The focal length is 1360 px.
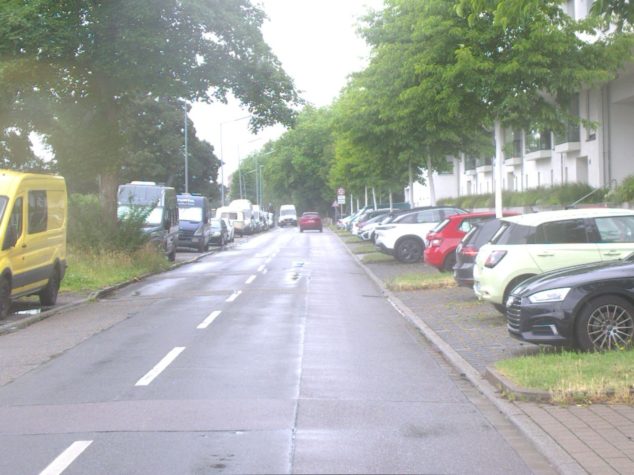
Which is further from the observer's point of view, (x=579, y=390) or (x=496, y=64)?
(x=496, y=64)

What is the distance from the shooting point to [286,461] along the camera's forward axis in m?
8.50

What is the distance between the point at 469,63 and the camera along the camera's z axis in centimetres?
2697

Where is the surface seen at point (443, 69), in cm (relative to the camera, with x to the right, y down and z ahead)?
(262, -345, 2801)

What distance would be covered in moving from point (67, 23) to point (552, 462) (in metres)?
28.4

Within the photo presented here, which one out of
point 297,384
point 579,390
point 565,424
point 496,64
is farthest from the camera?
point 496,64

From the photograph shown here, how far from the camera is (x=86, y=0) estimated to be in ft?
118

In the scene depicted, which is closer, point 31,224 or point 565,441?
point 565,441

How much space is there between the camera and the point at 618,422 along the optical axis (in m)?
9.97

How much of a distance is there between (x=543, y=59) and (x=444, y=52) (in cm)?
221

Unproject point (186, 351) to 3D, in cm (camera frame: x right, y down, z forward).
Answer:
(-150, 130, 1559)

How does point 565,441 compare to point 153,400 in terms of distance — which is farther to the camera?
point 153,400

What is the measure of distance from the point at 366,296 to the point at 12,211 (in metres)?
7.62

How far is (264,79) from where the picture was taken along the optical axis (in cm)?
4055

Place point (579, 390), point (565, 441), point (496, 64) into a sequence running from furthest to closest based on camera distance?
point (496, 64) → point (579, 390) → point (565, 441)

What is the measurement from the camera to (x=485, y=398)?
11962mm

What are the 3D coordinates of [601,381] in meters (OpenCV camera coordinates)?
(2.41, 1.21, 11.49)

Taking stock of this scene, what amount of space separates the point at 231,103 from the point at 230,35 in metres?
3.43

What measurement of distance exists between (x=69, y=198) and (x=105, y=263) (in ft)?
39.3

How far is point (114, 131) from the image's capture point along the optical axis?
37.7 m

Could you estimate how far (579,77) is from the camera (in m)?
27.5

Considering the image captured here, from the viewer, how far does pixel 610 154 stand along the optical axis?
58.6 meters

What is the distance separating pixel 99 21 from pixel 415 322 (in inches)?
796
